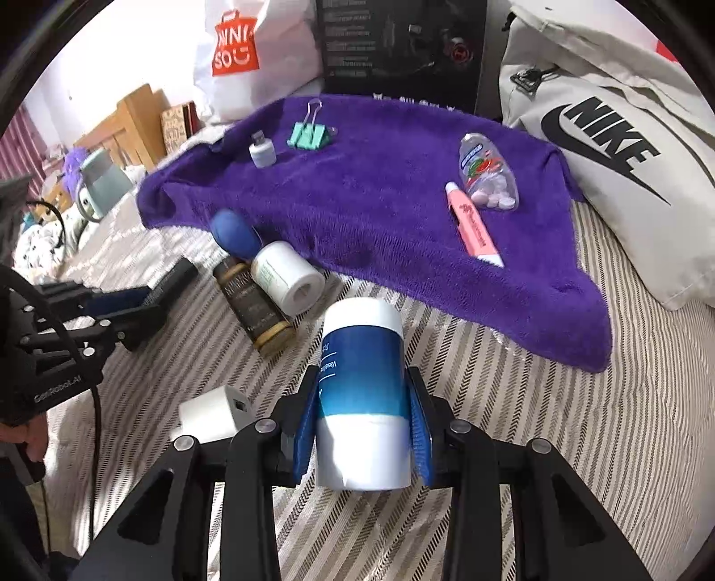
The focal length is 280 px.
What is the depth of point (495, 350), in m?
0.13
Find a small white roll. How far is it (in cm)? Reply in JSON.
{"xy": [286, 277], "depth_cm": 13.0}
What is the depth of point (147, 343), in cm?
14.4
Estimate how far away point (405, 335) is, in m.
0.14
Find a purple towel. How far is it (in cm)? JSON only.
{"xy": [361, 206], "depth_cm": 18.6}
